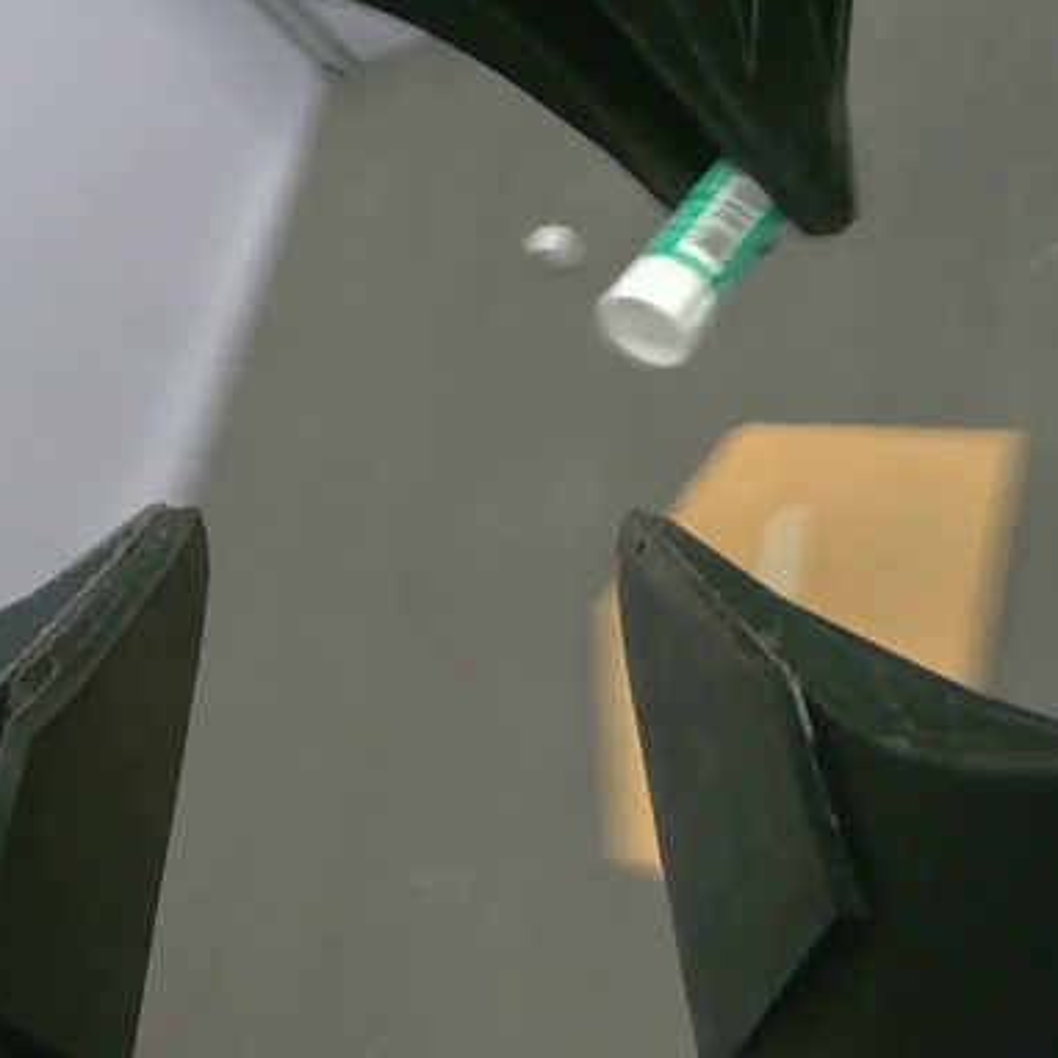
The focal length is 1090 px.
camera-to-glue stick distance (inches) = 7.9
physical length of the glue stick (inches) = 1.7
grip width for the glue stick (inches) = 0.7
